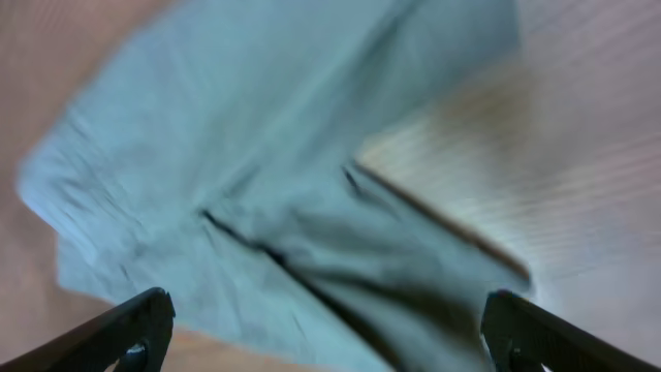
Question: Work out how far left or right the cloth seen at (200, 192) is from the claw. Answer in cm. No need to be exact. Reply in plain English.
Answer: I need to move sideways to line up with the cloth seen at (200, 192), and the move is 13 cm to the left.

Question: How far forward is the cloth seen at (200, 192), measured from the fingertips along where the gripper points (cm)? No need to be exact. Reply in plain English.
Answer: Measured along the approach axis, the fingertips are short of the cloth seen at (200, 192) by 24 cm.

